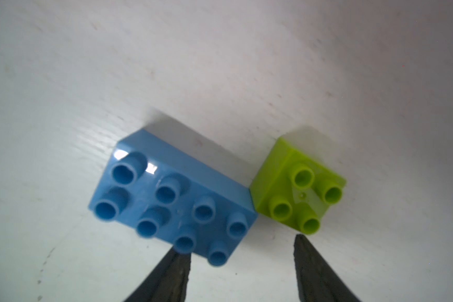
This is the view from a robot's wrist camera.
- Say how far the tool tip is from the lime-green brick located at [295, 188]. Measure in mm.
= 43
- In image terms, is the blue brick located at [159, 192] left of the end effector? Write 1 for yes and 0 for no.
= 1
